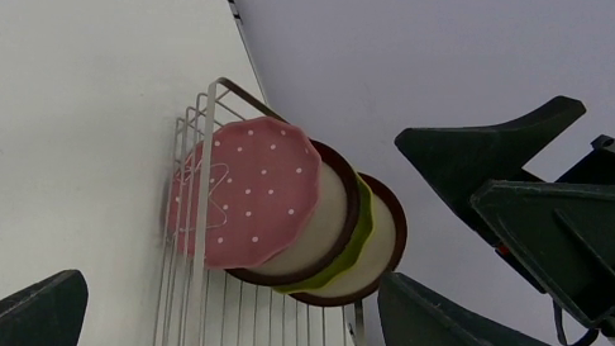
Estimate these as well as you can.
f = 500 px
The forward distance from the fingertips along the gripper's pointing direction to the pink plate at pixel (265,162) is 34.0 cm.
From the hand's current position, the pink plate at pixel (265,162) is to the right.
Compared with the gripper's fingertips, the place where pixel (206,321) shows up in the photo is lower.
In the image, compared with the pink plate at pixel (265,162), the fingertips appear lower.
